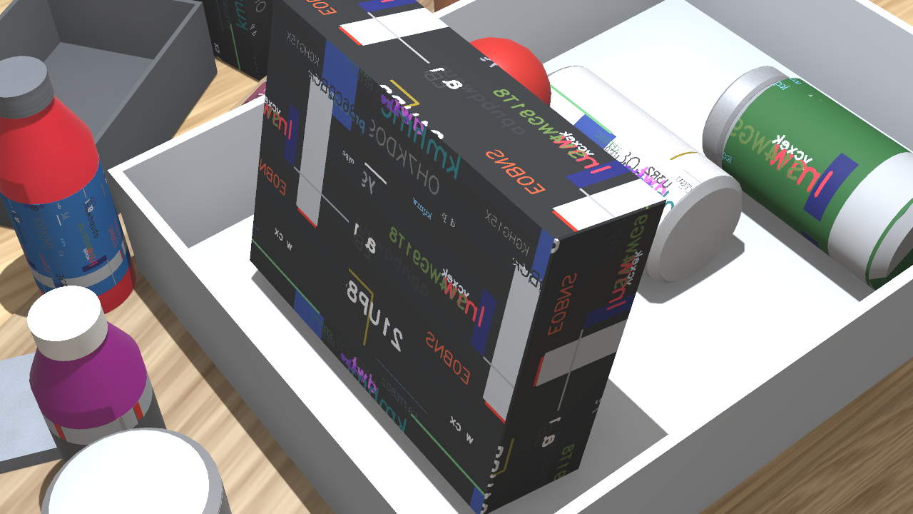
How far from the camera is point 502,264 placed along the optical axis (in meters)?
0.524

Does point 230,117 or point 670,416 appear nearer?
point 670,416

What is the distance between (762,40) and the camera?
2.701 ft

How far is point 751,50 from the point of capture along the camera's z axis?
83.0cm

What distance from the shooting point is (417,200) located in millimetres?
560

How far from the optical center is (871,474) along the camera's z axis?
1.494 m

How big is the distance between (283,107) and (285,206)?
53mm

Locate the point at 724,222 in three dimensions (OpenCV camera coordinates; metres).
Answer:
(0.138, -0.018, 0.685)

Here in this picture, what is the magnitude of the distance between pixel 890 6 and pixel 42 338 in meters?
0.589

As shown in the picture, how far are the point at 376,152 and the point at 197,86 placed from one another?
28.0 centimetres

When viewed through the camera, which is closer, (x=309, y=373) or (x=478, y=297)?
(x=478, y=297)

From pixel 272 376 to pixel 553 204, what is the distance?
0.528ft

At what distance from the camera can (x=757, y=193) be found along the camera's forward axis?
0.706 m

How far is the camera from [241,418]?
2.147ft

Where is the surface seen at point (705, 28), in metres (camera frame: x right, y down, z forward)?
(0.159, -0.146, 0.847)

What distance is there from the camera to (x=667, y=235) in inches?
25.85

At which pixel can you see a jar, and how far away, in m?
[817,170], 0.672 m

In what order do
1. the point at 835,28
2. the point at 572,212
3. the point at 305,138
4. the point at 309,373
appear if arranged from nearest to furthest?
the point at 572,212, the point at 305,138, the point at 309,373, the point at 835,28
